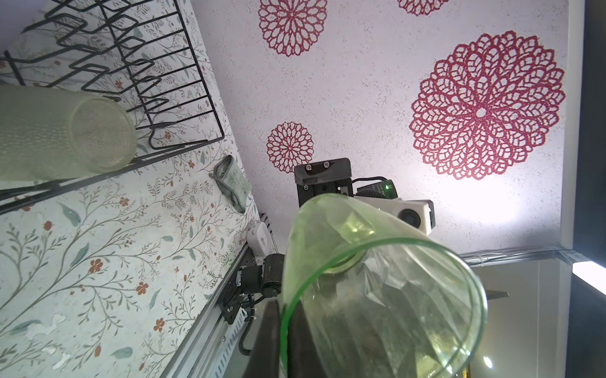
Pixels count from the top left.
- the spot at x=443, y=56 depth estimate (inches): 25.2
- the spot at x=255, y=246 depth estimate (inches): 25.9
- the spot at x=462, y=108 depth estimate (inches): 26.6
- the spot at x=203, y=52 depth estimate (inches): 24.4
